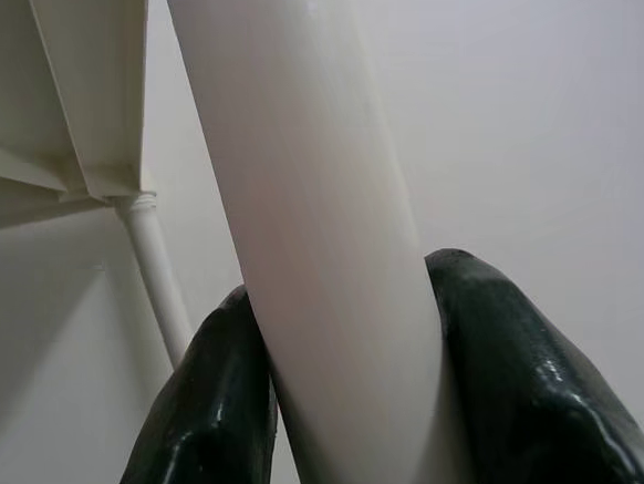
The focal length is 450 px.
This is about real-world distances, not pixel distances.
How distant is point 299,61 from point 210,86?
0.01 metres

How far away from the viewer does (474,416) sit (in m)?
0.06

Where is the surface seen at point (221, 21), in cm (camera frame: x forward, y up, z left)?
(6.3, 3.1, 1.4)

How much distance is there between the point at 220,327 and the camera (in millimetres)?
69

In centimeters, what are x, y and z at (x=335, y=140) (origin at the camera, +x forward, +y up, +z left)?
(6.3, 1.4, -0.2)

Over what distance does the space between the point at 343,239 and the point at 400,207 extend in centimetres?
1.2

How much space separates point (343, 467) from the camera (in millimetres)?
67

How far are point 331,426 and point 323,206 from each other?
0.03 meters

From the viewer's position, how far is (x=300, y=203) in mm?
63

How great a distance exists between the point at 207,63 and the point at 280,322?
40 mm

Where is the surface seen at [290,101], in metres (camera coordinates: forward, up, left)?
(0.064, 0.020, 0.004)

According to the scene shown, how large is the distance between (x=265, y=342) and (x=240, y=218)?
0.02 meters

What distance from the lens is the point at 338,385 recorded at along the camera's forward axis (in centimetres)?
6.5

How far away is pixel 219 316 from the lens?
0.07m

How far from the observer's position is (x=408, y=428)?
0.215ft

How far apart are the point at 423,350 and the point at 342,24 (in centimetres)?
4.9

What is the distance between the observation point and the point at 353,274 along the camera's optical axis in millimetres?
63

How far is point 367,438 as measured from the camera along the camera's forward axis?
6.6 cm
